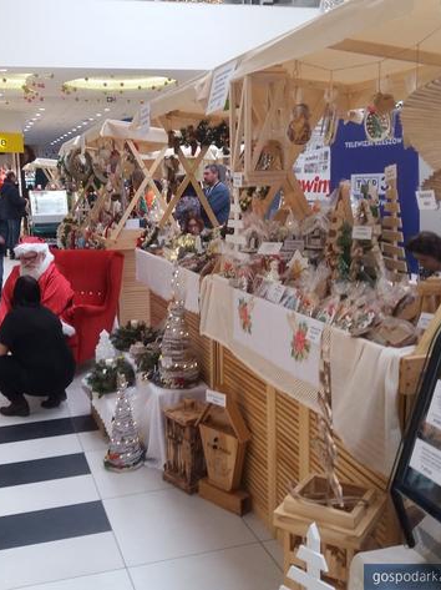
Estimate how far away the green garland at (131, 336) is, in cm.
420.7
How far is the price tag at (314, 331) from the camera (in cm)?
203.3
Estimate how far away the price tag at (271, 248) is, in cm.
267.5
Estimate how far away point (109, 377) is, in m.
3.692
